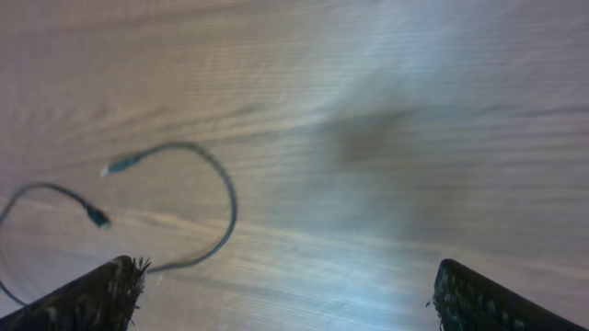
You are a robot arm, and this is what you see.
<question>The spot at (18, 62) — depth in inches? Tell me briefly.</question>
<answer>Approximately 14.2 inches.</answer>
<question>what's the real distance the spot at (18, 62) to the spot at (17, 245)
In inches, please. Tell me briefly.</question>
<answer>Looks like 10.3 inches.</answer>
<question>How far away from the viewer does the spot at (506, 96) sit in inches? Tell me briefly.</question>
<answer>Roughly 8.8 inches from the viewpoint.</answer>
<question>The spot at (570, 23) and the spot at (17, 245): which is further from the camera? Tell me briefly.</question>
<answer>The spot at (17, 245).</answer>
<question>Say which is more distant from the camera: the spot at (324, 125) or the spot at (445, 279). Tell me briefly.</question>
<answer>The spot at (324, 125) is the farther one.</answer>
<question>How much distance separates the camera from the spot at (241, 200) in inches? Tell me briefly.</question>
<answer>I'd say 12.1 inches.</answer>
